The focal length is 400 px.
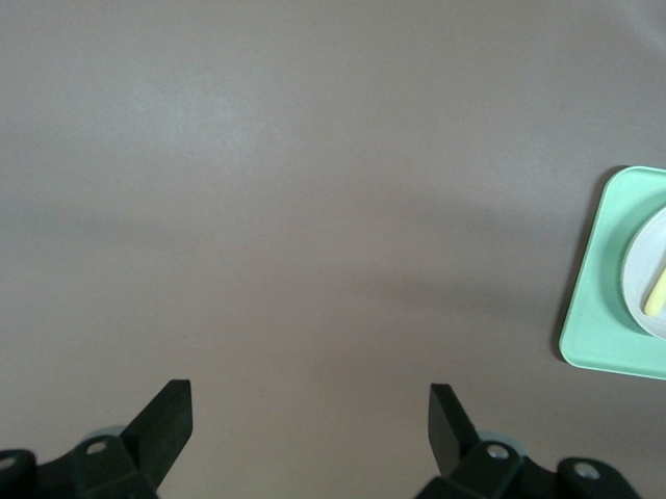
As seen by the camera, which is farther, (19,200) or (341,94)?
(19,200)

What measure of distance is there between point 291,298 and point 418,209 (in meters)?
0.197

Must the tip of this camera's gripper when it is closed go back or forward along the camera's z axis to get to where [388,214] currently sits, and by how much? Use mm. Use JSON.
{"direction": "forward", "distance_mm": 336}

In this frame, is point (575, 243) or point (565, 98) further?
point (575, 243)

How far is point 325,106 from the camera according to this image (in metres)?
0.474

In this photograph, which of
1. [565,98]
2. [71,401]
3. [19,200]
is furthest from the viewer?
[71,401]

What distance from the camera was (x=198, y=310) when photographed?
53.0 centimetres

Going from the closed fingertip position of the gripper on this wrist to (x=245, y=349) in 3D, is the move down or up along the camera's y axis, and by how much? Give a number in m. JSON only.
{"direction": "down", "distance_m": 0.066}

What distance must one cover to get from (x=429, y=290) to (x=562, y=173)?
0.705 feet

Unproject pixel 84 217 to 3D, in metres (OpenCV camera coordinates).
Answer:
(-0.318, -0.046, 0.507)

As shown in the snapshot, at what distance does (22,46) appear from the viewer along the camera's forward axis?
466 millimetres

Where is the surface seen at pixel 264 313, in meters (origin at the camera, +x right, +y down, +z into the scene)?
(-0.094, 0.078, 0.529)

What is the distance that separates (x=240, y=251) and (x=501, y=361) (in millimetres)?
373

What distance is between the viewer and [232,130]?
0.482 m

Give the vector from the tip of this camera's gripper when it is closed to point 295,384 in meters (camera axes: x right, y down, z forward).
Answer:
(-0.046, 0.115, 0.385)

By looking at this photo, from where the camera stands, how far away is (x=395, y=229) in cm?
50.4

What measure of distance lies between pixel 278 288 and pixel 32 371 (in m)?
0.366

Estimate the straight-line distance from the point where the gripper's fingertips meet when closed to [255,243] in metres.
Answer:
0.366

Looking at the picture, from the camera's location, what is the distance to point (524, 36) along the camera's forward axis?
1.494ft

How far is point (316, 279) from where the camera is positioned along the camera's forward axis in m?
0.518

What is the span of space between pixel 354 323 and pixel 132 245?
302 millimetres

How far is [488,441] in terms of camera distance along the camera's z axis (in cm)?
11.1

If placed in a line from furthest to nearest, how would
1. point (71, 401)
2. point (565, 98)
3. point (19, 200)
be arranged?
point (71, 401)
point (19, 200)
point (565, 98)

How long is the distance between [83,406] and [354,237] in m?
0.449

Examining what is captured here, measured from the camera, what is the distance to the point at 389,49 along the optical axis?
0.460 metres

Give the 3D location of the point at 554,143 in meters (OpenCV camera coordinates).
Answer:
(0.261, -0.132, 0.479)
